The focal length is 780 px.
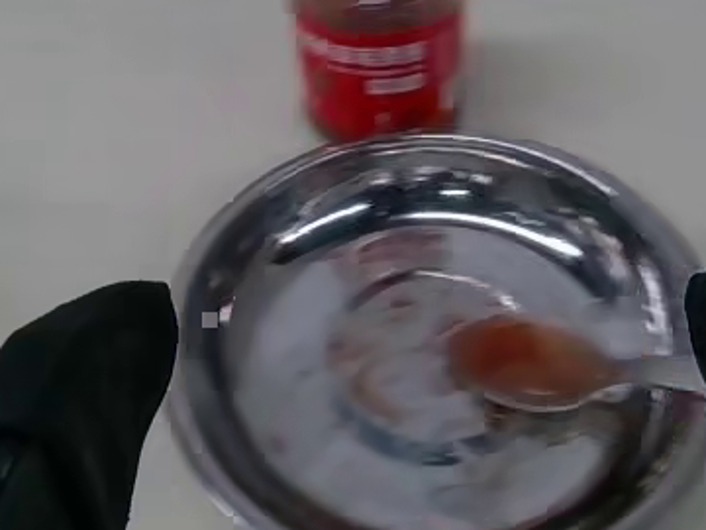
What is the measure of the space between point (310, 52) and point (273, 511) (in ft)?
0.457

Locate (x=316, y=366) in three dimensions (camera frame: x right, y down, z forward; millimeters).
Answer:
(-10, 28, 216)

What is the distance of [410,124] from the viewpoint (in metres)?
0.256

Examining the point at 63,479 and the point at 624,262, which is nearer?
the point at 63,479

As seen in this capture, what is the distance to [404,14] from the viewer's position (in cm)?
22.4

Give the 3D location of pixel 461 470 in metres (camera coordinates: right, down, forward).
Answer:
(0.027, 0.050, 0.191)

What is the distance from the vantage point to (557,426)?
0.632ft

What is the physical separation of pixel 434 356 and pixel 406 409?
1.8 cm

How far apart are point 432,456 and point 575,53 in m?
0.178

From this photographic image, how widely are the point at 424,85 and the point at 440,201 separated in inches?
1.49

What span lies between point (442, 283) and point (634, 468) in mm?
78

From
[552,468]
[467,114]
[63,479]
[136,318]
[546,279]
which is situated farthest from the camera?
[467,114]

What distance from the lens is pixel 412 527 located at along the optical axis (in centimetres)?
17.5

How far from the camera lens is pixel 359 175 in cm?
24.3

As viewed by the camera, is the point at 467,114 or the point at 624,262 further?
the point at 467,114

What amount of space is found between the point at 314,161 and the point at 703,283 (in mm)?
156

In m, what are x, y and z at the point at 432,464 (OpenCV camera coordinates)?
(0.020, 0.049, 0.194)

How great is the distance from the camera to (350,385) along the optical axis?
8.34 inches

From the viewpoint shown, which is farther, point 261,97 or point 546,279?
point 261,97

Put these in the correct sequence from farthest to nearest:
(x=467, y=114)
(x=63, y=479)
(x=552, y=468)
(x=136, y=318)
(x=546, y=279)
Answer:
(x=467, y=114) → (x=546, y=279) → (x=552, y=468) → (x=136, y=318) → (x=63, y=479)

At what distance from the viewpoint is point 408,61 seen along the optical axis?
0.772 feet

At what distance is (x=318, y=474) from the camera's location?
0.190 m

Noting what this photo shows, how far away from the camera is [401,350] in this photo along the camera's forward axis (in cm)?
21.7
